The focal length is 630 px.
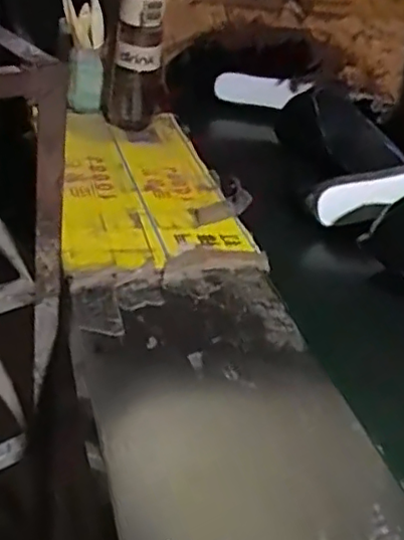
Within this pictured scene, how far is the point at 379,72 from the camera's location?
43.26 inches

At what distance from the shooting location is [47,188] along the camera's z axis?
1.828 ft

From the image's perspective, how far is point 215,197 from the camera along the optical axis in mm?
851

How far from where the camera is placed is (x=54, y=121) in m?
0.525

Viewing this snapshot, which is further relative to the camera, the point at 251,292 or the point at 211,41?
the point at 211,41

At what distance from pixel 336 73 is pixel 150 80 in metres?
0.360

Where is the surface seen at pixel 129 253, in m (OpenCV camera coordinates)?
(-0.080, -0.018, 0.690)

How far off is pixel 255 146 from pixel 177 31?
1.007 ft

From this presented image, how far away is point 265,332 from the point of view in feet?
2.058

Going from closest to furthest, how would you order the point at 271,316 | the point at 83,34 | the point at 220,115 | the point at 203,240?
the point at 271,316, the point at 203,240, the point at 83,34, the point at 220,115

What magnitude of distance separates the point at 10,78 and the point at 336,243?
0.512 metres

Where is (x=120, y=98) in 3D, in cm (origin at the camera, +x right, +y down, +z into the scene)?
(-12.9, -27.2, 98.0)

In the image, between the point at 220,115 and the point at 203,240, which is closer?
the point at 203,240

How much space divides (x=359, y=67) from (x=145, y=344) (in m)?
0.730

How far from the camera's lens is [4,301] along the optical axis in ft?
1.928

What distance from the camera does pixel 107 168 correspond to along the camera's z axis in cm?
86.1

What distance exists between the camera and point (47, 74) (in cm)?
49.9

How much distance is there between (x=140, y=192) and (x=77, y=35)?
0.323 metres

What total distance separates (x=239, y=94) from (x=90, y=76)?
0.348 metres

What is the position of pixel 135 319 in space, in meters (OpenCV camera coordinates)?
(-0.065, 0.047, 0.609)

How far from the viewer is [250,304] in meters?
0.663

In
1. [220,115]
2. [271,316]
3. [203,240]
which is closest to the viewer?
[271,316]

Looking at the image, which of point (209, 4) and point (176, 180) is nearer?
point (176, 180)
